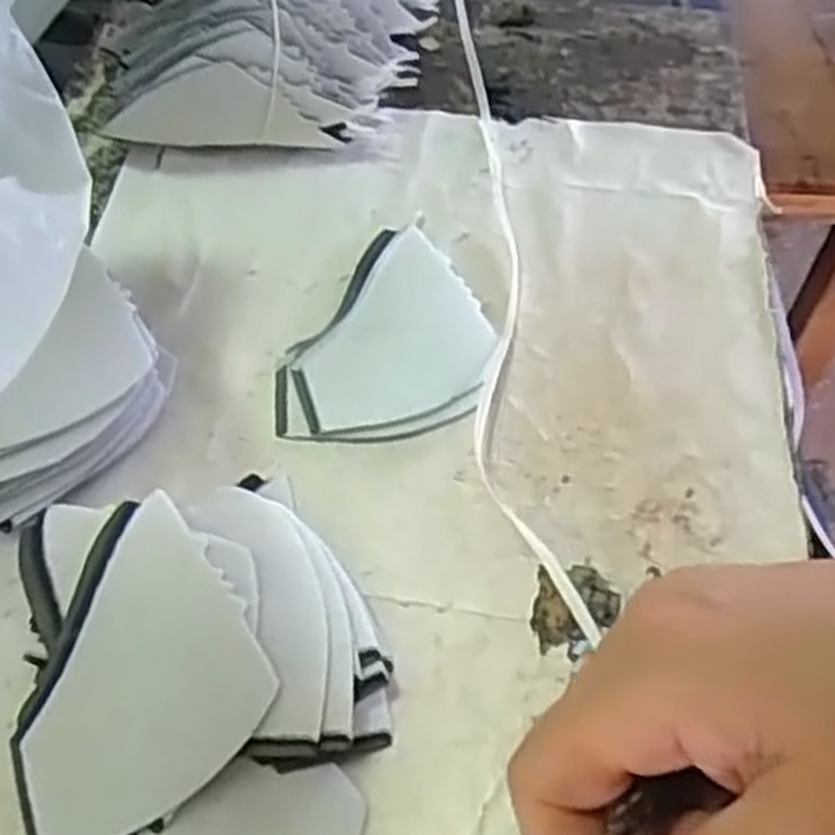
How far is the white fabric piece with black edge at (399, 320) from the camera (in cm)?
36.1
